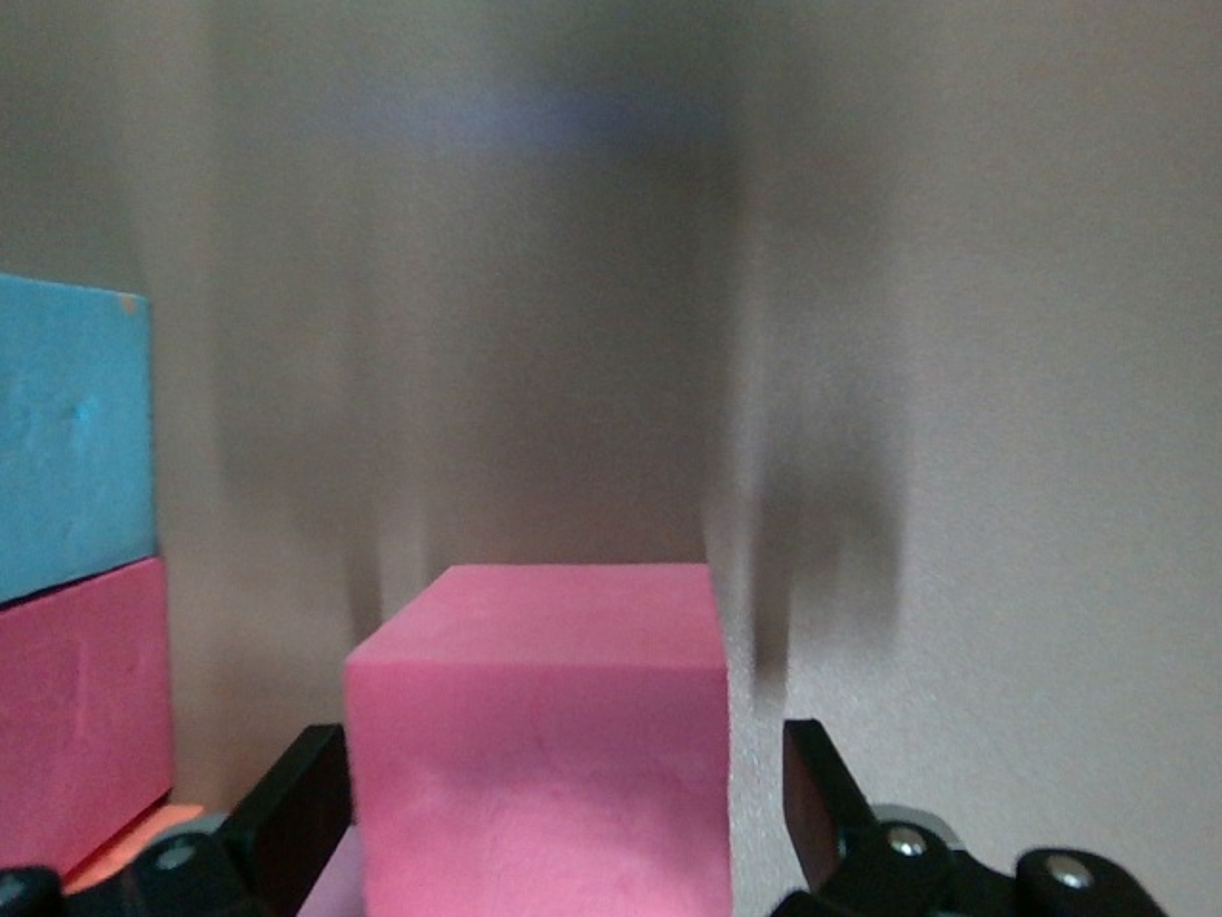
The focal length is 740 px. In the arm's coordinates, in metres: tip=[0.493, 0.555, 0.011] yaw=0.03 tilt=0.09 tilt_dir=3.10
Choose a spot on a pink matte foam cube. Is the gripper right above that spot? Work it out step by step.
Pink matte foam cube: at (545, 738)
Spot straight below the gripper: (566, 730)
Gap right in the picture ≈ 0.005 m (as if seen from straight overhead; perspective puts the point's pixel left of the landing spot)
Gap up in the picture ≈ 0.025 m
Picture right, in the arm's axes = (cos(yaw), sin(yaw)) = (cos(0.03), sin(0.03)) = (1.000, 0.030)
Picture up, in the arm's axes = (-sin(yaw), cos(yaw)) = (-0.030, 1.000)
Move = gap right × picture right + gap up × picture up = 0.005 × (1.000, 0.030) + 0.025 × (-0.030, 1.000) = (0.004, 0.025) m
Target = tip + move = (0.493, 0.555) + (0.004, 0.025) = (0.497, 0.580) m
Length of the move = √(0.004² + 0.025²) = 0.025 m
Lined up (within 0.02 m)? 0.025 ≥ 0.02, so no
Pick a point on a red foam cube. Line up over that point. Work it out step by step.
Red foam cube: at (79, 707)
Spot straight below the gripper: (566, 730)
Gap right in the picture ≈ -0.100 m
Gap up in the picture ≈ 0.011 m
Picture right, in the arm's axes = (cos(yaw), sin(yaw)) = (cos(0.03), sin(0.03)) = (1.000, 0.030)
Picture up, in the arm's axes = (-sin(yaw), cos(yaw)) = (-0.030, 1.000)
Move = gap right × picture right + gap up × picture up = -0.100 × (1.000, 0.030) + 0.011 × (-0.030, 1.000) = (-0.100, 0.008) m
Target = tip + move = (0.493, 0.555) + (-0.100, 0.008) = (0.393, 0.563) m
Length of the move = √((-0.100)² + 0.008²) = 0.100 m
Lined up already (within 0.02 m)? 0.100 ≥ 0.02, so no
